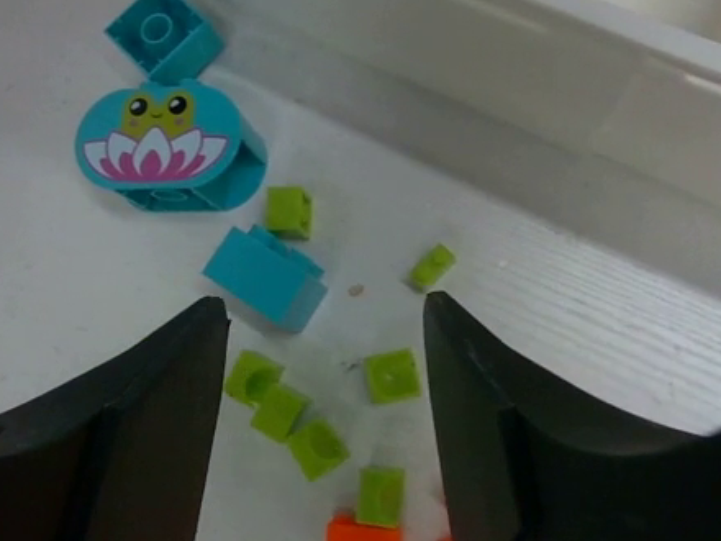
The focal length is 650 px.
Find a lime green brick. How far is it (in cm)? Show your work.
Pixel: (382, 486)
Edge pixels: (377, 524), (384, 467)
Size in pixels = √((384 − 377)² + (524 − 467)²) = 57 px
Real size ≈ 1.7 cm
Distance from the camera = focal length × real size / size in pixels = 650 × 1.7 / 57 = 19.4 cm
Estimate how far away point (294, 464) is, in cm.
22.0
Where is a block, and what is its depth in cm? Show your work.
Pixel: (254, 374)
Edge pixels: (241, 400), (264, 357)
Size in pixels = √((264 − 241)² + (400 − 357)²) = 49 px
Real size ≈ 1.6 cm
Distance from the camera = focal length × real size / size in pixels = 650 × 1.6 / 49 = 21.2 cm
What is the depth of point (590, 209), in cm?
22.2
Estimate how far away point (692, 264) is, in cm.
21.2
